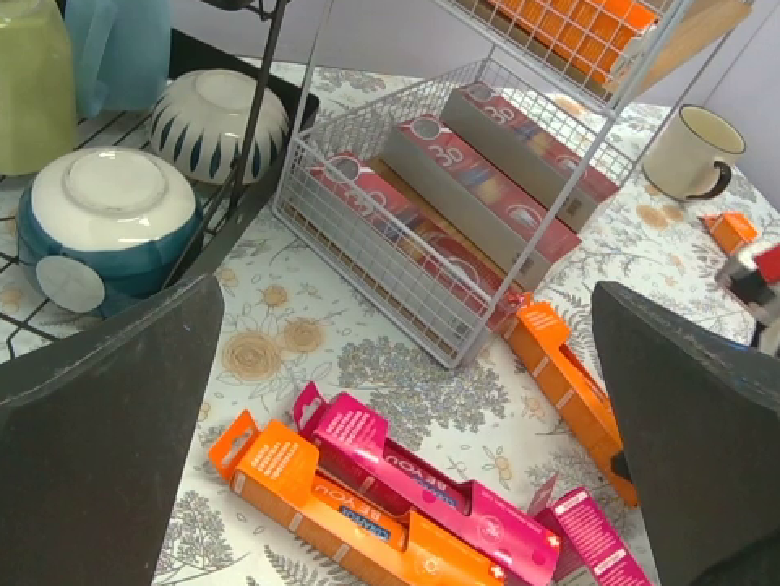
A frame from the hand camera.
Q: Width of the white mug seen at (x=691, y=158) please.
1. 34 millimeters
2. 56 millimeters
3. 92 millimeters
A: 3. 92 millimeters
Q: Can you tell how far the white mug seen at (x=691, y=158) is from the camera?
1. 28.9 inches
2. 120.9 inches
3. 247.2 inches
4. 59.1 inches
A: 1. 28.9 inches
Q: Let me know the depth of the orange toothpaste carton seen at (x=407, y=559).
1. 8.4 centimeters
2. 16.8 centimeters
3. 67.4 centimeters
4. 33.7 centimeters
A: 4. 33.7 centimeters
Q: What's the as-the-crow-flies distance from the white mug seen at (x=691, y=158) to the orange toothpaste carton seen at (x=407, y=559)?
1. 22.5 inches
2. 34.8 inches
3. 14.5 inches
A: 1. 22.5 inches
